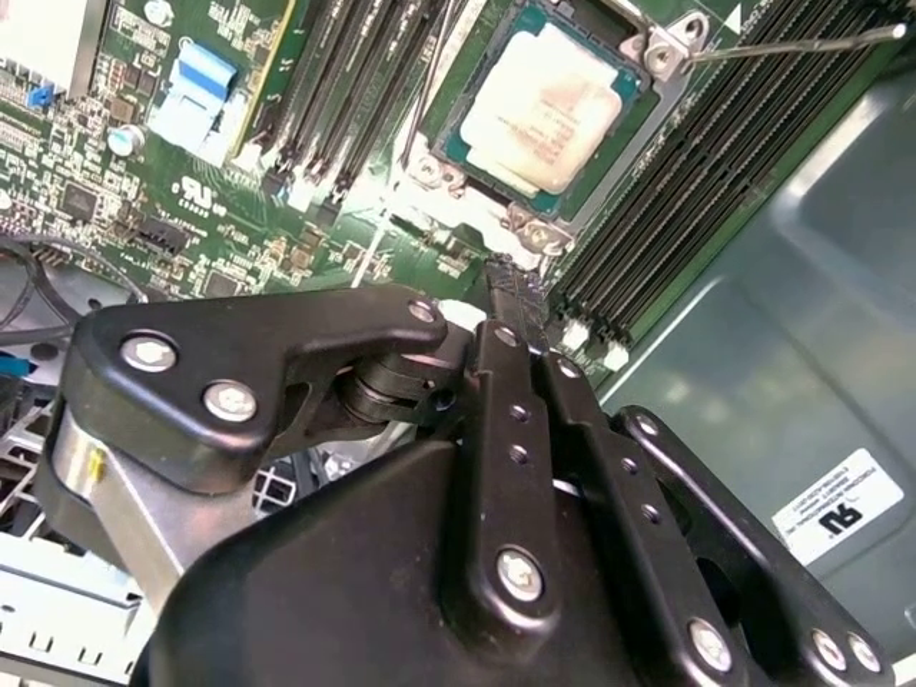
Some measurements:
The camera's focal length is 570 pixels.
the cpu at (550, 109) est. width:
4.4 cm
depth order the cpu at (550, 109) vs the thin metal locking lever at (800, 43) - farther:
The cpu
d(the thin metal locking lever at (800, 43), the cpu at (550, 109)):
7.2 cm
